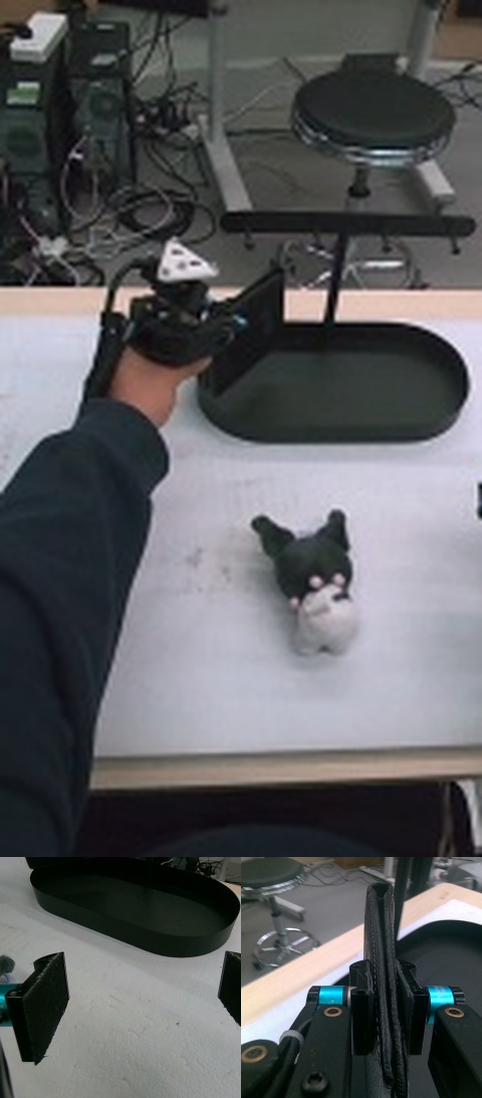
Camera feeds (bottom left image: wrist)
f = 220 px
Judging from the image, how far is the surface at 240,883 from the tray located at 194,944?
Answer: 1.77 meters
How far into the scene is the tray located at 194,944, counting from the camera?
Answer: 0.22 meters
How far is the surface at 131,1067 from me, looking through this camera?
Answer: 0.16 meters
Does the gap between the lens and the surface at 182,969 exceed 0.13 meters?
Answer: yes
What's the camera depth reading for the surface at 140,1064?
Answer: 0.16 meters
What's the depth to the surface at 55,1079?
Answer: 0.16 meters
